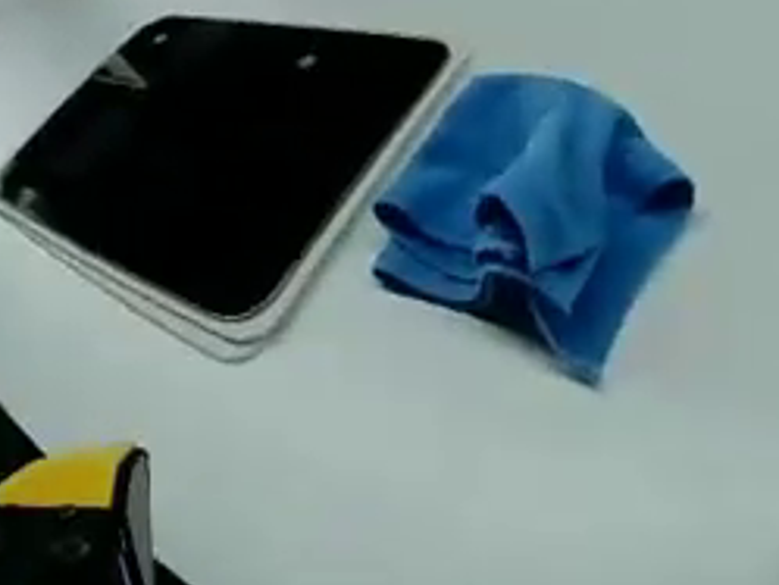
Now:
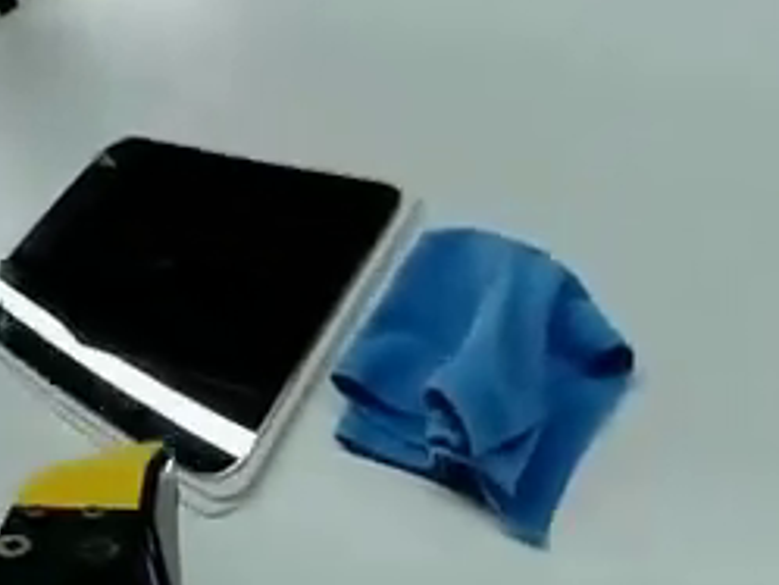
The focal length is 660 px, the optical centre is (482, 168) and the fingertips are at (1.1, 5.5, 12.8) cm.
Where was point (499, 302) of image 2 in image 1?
[554, 129]
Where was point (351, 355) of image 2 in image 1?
[395, 187]
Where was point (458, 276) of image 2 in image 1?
[508, 113]
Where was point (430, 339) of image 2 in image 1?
[478, 170]
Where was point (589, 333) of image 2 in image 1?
[647, 168]
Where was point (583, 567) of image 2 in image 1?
[636, 424]
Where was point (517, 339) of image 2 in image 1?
[573, 165]
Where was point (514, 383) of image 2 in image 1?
[571, 204]
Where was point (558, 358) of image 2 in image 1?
[614, 192]
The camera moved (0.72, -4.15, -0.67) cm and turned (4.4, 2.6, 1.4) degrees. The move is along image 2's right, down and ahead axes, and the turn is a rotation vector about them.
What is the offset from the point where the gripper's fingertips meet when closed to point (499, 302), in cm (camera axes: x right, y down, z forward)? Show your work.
In image 1: (554, 129)
Lens distortion: small
Without the rotation = (554, 129) rotated by (-4.4, -2.6, -1.4) degrees = (523, 178)
Shift in y = 178 − 302 = -124 px
Pixels from centre = 178 − 168 = 10 px
Depth = (focal length × move down − pixels from centre × move ahead) / shift = (660 × (-4.15) − 10 × (-0.67)) / (-124) = (-2739 − (-6.7)) / (-124) = -2732.3 / (-124) = 22.0 cm
Right of the camera = (x − centre x) × depth / focal length = (499 − 482) × 22.0 / 660 = 0.6 cm
Down from the camera = (y − centre y) × depth / focal length = (302 − 168) × 22.0 / 660 = 4.5 cm
From the fingertips = (right, down, depth) − fingertips = (0.6, 4.5, 22.0) − (1.1, 5.5, 12.8) = (-0.5, -1.0, 9.2) cm
Between the fingers? no
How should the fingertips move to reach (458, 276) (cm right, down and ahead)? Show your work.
In image 1: (508, 113)
Lens distortion: small
Without the rotation = (508, 113) rotated by (-4.4, -2.6, -1.4) degrees = (477, 164)
Shift in y = 164 − 276 = -112 px
Pixels from centre = 164 − 168 = -4 px
Depth = (focal length × move down − pixels from centre × move ahead) / shift = (660 × (-4.15) − (-4) × (-0.67)) / (-112) = (-2739 − 2.68) / (-112) = -2741.68 / (-112) = 24.5 cm
Right of the camera = (x − centre x) × depth / focal length = (458 − 482) × 24.5 / 660 = -0.9 cm
Down from the camera = (y − centre y) × depth / focal length = (276 − 168) × 24.5 / 660 = 4.0 cm
From the fingertips = (right, down, depth) − fingertips = (-0.9, 4.0, 24.5) − (1.1, 5.5, 12.8) = (-2.0, -1.5, 11.7) cm
Between the fingers? no
